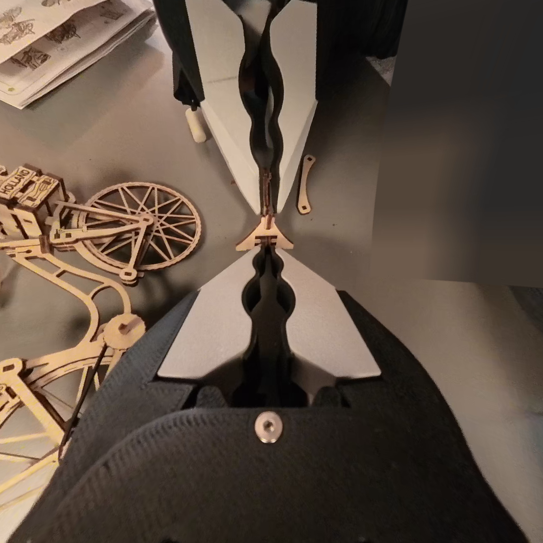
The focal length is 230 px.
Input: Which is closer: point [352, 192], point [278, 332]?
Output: Going with point [278, 332].
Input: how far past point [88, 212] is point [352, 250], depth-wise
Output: Estimated 0.038 m.
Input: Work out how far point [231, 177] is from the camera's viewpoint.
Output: Close to 0.175 m.
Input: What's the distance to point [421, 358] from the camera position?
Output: I'd say 0.149 m.
